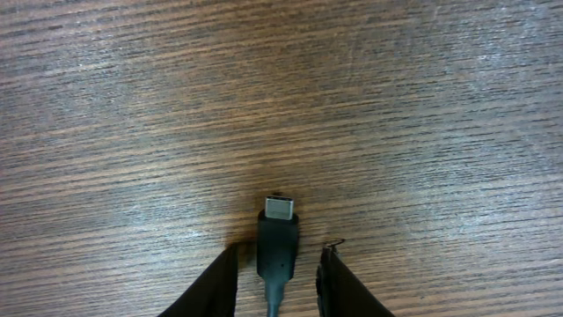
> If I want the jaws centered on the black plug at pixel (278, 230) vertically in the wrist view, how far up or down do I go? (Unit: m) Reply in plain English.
The vertical component of the black plug's offset from the gripper axis, in the wrist image, is 0.016 meters up.
